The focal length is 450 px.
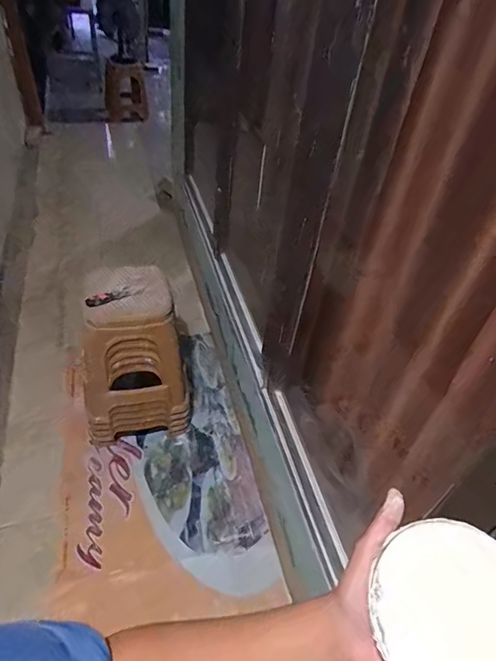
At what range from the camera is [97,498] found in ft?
4.974

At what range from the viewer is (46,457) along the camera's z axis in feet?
5.135

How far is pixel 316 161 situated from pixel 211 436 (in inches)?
42.14

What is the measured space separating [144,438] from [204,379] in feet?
1.261

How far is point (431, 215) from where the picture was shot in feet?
3.224

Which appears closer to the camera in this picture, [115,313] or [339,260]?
[339,260]

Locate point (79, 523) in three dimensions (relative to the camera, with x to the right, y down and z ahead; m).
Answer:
(-0.543, 0.623, 1.443)

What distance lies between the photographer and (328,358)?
1.454 m

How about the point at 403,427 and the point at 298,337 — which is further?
the point at 298,337

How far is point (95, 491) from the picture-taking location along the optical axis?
1.525 meters

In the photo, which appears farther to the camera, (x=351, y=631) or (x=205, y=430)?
(x=205, y=430)

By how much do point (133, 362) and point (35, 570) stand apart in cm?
67.5

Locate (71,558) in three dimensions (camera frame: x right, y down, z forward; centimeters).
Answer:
(-54.2, 69.9, 137.1)

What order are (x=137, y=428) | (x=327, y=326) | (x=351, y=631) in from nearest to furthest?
(x=351, y=631) → (x=327, y=326) → (x=137, y=428)

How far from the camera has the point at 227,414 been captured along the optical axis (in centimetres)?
182.7

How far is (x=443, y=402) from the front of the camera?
988 mm

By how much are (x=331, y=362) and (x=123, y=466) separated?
826 mm

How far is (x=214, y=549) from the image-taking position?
1.449 metres

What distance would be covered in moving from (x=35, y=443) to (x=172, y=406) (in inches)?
19.70

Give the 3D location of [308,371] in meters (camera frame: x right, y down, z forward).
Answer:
(0.197, 0.133, 1.461)

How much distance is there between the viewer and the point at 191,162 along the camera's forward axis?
223.0 centimetres

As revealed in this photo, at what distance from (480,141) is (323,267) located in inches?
19.16

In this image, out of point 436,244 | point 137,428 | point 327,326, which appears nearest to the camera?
point 436,244
